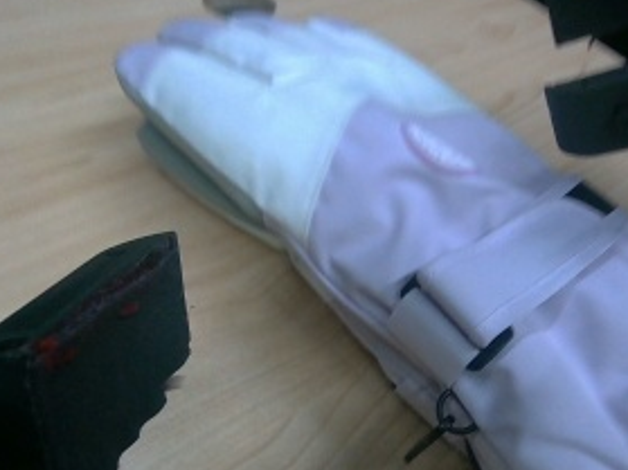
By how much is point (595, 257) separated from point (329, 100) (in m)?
0.10

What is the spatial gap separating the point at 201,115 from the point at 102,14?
0.19 meters

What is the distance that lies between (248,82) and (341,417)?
0.407 feet

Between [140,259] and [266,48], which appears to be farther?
[266,48]

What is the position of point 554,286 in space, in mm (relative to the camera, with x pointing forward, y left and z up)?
(126, -66, -14)

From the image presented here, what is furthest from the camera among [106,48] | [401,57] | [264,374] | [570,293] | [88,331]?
[106,48]

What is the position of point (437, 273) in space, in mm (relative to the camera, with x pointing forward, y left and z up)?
(128, -33, -10)

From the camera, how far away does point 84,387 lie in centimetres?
6.5

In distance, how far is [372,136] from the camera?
157 mm

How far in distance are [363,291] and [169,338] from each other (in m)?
0.07

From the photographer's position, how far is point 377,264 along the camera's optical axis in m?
0.15

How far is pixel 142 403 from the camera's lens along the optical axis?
7.7 centimetres

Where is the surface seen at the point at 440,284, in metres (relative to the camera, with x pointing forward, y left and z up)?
(0.127, -0.034, -0.013)

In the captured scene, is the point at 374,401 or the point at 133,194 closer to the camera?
the point at 374,401

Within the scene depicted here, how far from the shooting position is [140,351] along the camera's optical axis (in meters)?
0.08

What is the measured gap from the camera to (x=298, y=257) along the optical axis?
0.532ft

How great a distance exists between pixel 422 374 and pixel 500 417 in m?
0.04

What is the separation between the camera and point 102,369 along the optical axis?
6.8 cm

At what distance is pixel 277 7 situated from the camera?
1.155 ft

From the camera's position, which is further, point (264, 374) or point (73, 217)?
point (73, 217)

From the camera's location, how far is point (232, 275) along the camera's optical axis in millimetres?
207

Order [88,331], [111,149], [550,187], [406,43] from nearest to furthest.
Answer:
1. [88,331]
2. [550,187]
3. [111,149]
4. [406,43]

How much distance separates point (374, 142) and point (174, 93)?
0.08m
